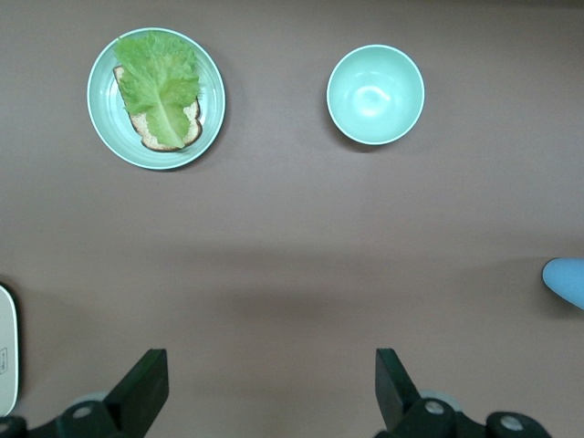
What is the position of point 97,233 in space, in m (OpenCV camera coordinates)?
(-0.312, 0.016, 0.555)

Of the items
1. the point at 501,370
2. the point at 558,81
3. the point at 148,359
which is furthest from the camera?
the point at 501,370

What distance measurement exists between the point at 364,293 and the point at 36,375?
1.835 ft

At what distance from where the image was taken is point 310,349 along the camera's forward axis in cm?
58.2

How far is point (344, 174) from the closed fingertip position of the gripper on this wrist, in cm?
41.7

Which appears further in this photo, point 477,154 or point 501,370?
point 501,370

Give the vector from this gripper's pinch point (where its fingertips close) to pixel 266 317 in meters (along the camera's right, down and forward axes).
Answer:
(-0.035, 0.090, 0.410)

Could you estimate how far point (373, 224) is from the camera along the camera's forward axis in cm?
55.8

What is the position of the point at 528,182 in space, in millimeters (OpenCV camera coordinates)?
(369, -65, 554)

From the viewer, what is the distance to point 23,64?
0.52 meters

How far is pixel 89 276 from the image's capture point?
22.16 inches

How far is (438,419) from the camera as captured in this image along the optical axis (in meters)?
0.10

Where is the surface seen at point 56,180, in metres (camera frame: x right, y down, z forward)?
(-0.371, -0.066, 0.544)

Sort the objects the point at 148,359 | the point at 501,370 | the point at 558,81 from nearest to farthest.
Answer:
the point at 148,359 → the point at 558,81 → the point at 501,370

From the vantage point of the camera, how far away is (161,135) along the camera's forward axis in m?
0.50

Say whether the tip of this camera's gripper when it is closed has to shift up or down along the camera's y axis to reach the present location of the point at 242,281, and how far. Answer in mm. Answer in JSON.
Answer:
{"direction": "down", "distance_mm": 31}

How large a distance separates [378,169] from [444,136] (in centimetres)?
11.4

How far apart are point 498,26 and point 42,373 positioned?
35.72 inches

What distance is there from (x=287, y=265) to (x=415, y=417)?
466mm

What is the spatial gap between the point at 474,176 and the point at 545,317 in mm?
267

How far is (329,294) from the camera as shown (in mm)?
571

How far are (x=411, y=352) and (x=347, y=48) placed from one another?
0.49m

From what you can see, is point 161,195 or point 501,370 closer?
point 161,195

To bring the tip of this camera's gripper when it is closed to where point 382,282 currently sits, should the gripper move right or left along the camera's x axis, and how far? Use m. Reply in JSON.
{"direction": "right", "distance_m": 0.152}

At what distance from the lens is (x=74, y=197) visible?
548 millimetres

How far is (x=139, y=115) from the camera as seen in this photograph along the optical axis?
51.4cm
